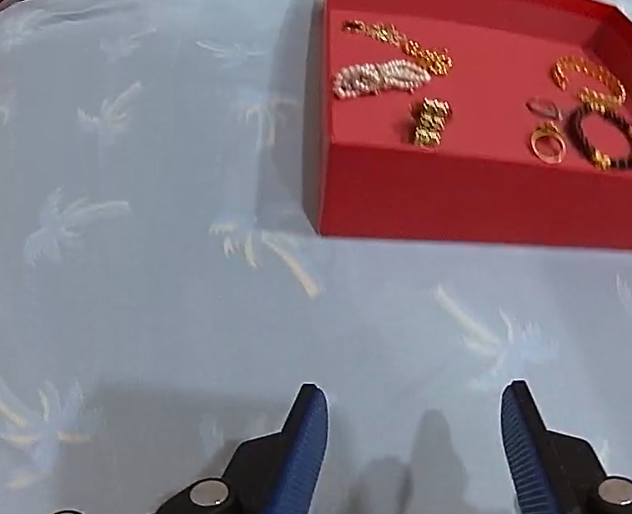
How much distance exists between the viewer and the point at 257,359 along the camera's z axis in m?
0.17

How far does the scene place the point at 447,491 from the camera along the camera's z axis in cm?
14.3

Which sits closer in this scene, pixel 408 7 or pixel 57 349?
pixel 57 349

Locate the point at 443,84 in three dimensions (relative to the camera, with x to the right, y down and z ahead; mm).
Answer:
(77, -108, 301)

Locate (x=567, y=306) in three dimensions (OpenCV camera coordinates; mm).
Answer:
(104, 21, 195)

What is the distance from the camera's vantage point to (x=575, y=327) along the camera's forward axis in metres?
0.19

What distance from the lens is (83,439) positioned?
0.15m

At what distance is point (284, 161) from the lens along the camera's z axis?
0.24 metres

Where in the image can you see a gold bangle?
(590, 70)

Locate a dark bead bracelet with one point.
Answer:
(612, 137)

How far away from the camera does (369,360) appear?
0.572 ft

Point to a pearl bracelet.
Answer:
[378, 76]

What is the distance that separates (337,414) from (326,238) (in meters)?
0.08

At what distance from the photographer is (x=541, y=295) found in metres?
0.20

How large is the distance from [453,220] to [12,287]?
0.603 feet

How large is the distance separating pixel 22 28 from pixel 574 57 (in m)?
0.44

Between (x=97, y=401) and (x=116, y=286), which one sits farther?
(x=116, y=286)

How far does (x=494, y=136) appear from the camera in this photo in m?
0.27

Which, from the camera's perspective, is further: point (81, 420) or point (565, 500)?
point (81, 420)

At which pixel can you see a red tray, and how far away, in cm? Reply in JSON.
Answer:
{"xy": [537, 216], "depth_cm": 20.1}

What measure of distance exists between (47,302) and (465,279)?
0.17m
